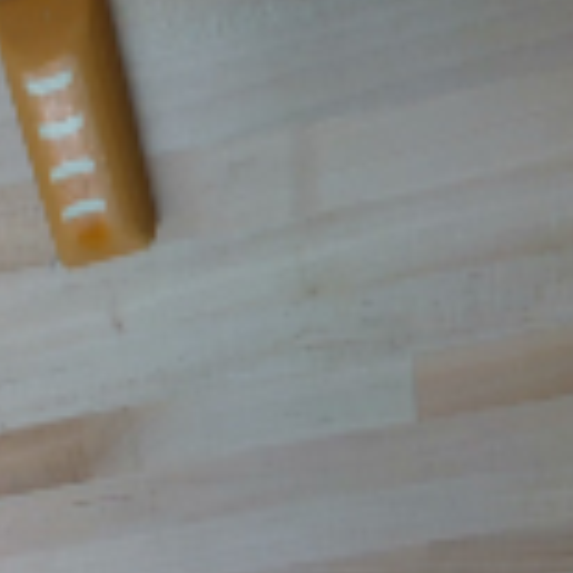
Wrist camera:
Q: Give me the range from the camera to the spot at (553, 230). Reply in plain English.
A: Somewhere near 36.3 centimeters.
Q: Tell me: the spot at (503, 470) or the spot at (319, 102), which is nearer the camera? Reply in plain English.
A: The spot at (319, 102) is nearer the lens.
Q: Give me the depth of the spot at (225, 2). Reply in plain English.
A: Close to 31.8 centimeters.
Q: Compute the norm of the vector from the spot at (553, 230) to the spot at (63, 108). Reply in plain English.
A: 24.8 centimeters or so.
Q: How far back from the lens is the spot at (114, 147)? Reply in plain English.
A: 32.6 centimeters or so.
